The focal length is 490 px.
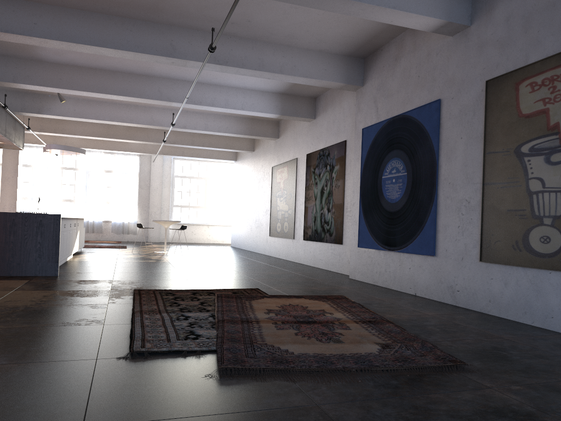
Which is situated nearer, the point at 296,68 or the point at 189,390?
the point at 189,390

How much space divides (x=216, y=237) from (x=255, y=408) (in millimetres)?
20224

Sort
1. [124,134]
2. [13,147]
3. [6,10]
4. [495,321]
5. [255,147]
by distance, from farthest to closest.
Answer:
1. [255,147]
2. [124,134]
3. [13,147]
4. [6,10]
5. [495,321]

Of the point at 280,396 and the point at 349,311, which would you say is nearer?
the point at 280,396

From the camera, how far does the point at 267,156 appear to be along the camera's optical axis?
15358mm

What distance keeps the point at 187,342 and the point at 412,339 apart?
176 cm

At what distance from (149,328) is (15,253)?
4545 millimetres

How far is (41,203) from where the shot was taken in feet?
64.4

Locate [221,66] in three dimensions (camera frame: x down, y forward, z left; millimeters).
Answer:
(-2518, 7882, 1295)

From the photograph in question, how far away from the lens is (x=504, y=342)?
4072 mm

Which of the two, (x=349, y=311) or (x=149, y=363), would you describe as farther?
(x=349, y=311)

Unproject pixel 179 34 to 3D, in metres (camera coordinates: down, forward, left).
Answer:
(-2.92, 7.61, 1.90)

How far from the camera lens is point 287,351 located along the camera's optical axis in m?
3.42

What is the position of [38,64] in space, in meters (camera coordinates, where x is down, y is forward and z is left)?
(-3.06, 9.51, 5.16)

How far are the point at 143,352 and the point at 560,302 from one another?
12.4 feet

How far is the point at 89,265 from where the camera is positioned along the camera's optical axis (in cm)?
943

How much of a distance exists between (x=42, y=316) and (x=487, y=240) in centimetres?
468

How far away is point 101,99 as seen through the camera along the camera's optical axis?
1241 cm

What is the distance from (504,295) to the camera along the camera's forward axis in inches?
208

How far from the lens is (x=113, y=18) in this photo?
7.29m

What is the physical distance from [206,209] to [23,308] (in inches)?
693

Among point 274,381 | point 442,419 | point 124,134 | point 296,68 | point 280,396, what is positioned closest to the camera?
point 442,419

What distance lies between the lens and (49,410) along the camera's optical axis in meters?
2.29
